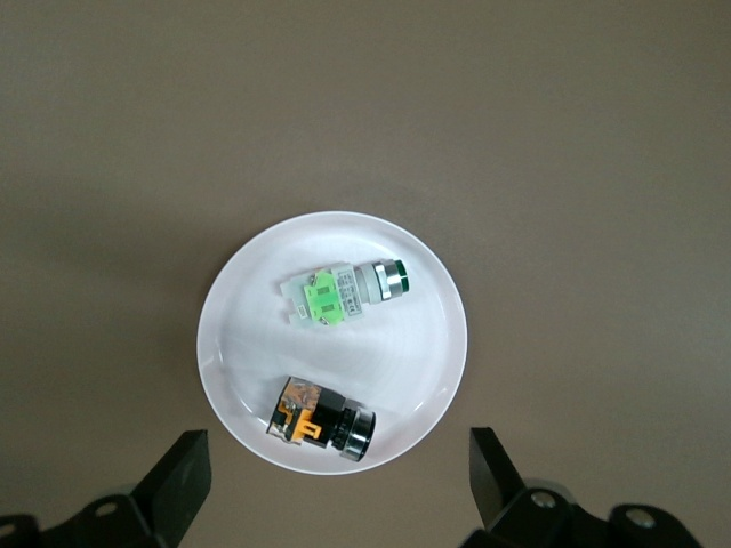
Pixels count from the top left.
Horizontal alignment with the plate at (394, 360) requires moving which way, left or right? -> right
how much further does the gripper need to advance to be level with the plate at (394, 360)
(Unit: centimeters) -> 15.9 centimetres
